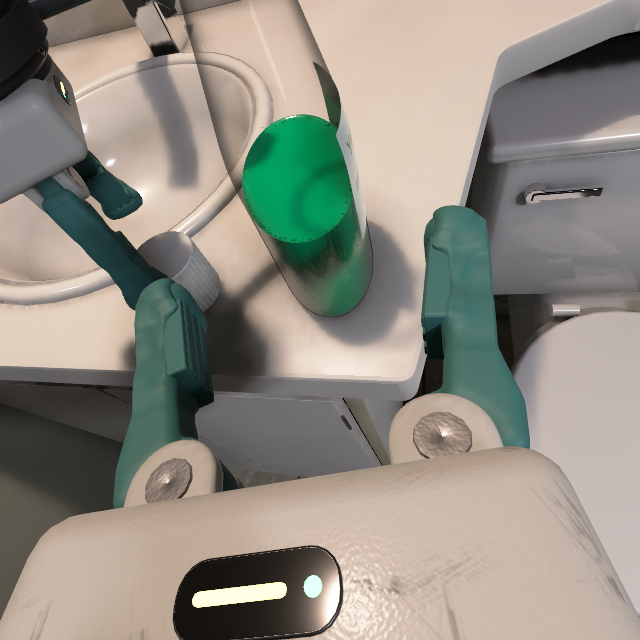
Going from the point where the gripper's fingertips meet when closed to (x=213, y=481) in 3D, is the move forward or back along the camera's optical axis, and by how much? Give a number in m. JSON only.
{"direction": "back", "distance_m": 0.052}

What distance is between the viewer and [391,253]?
255mm

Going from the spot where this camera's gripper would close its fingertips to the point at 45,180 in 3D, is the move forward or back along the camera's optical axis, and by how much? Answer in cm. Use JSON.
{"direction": "forward", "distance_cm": 3.8}

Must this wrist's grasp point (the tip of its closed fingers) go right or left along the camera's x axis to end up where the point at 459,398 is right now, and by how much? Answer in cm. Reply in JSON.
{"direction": "right", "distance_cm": 2.9}

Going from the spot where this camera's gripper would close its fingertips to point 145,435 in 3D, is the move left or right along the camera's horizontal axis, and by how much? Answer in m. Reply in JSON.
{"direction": "left", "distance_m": 0.033}

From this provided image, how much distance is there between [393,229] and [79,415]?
0.538m

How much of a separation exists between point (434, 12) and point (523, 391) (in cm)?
51.1

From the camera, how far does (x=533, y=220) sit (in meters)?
0.556

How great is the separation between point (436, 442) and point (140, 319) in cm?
8.8

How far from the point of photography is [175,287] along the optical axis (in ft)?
0.383

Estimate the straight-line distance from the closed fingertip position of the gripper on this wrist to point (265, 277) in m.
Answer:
0.153

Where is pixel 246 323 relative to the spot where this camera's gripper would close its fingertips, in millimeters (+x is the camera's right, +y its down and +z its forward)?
(-44, 18, 133)

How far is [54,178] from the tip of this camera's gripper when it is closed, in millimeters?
118

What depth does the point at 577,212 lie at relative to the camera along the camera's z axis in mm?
533

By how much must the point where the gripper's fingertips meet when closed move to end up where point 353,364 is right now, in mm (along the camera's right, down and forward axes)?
(24, 41, 101)

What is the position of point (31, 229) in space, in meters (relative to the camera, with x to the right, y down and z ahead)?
(-0.348, -0.109, 0.465)

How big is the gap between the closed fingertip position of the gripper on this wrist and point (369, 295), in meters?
0.126

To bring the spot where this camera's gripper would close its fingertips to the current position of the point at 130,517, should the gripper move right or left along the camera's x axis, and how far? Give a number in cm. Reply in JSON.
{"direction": "left", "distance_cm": 2.1}

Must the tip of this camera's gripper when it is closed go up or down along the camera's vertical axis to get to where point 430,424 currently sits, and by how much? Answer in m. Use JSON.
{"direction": "down", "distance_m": 0.033}

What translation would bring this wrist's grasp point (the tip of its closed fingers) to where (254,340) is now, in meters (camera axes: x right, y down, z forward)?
(-0.038, 0.029, 0.125)
